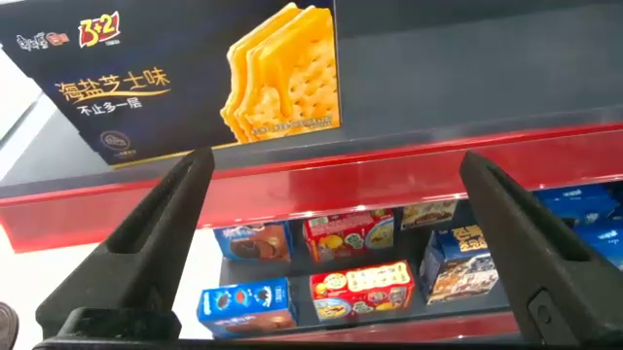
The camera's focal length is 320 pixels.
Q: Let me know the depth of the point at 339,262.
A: The distance between the lens and the point at 339,262 is 0.546 meters.
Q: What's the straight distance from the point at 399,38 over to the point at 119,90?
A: As the crow flies, the point at 399,38 to the point at 119,90 is 0.220 meters.
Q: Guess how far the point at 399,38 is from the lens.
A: The range from the camera to the point at 399,38 is 0.274 meters.
